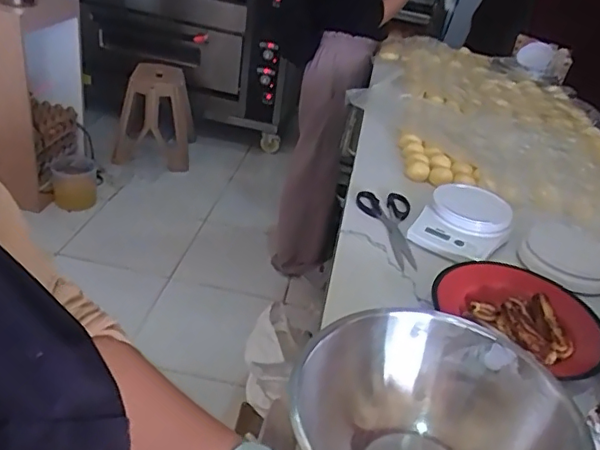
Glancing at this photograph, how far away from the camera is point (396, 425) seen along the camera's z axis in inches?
20.37

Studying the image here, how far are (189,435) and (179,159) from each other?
98.29 inches

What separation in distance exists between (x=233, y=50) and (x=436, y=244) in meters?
2.184

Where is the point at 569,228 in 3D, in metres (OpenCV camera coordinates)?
(0.420, 0.005, 0.861)

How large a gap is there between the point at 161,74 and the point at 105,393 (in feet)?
8.208

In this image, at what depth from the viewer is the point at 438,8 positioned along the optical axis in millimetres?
2437

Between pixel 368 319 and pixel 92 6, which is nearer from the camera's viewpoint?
pixel 368 319

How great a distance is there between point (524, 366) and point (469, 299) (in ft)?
0.678

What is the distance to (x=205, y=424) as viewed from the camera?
344mm

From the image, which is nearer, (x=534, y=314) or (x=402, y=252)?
(x=534, y=314)

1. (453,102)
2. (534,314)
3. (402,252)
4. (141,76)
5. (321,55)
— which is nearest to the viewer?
(534,314)

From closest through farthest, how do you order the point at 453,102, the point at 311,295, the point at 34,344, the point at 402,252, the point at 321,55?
1. the point at 34,344
2. the point at 402,252
3. the point at 453,102
4. the point at 321,55
5. the point at 311,295

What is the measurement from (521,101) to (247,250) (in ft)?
4.229

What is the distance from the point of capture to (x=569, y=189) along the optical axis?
991mm

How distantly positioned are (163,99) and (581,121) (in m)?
1.828

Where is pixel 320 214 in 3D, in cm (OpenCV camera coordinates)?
(7.8, -3.9, 212.9)

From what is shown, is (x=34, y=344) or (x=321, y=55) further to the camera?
(x=321, y=55)

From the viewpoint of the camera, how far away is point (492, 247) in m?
0.853

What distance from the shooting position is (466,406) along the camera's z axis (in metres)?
0.545

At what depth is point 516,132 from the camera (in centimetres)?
120.4

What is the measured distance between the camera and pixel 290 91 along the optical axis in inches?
110.48

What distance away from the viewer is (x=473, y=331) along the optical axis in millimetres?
550

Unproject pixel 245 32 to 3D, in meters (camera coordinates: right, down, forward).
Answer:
(-0.250, -0.890, 2.647)
